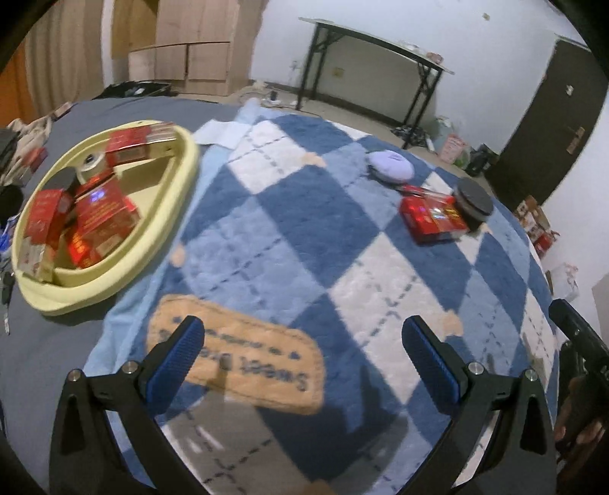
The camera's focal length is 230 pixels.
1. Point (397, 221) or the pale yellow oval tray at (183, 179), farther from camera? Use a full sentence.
Between point (397, 221) and the pale yellow oval tray at (183, 179), the greater distance from the camera belongs to point (397, 221).
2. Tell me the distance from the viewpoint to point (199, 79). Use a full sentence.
The photo places point (199, 79) at a depth of 1306 millimetres.
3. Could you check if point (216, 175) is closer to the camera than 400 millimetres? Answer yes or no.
yes
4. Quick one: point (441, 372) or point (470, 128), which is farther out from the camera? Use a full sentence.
Depth comparison of point (470, 128) and point (441, 372): the farther is point (470, 128).
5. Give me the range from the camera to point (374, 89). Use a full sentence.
From the lens, point (374, 89) is about 1603 millimetres away.
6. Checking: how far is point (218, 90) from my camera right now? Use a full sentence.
The distance from the camera to point (218, 90) is 1407 millimetres.
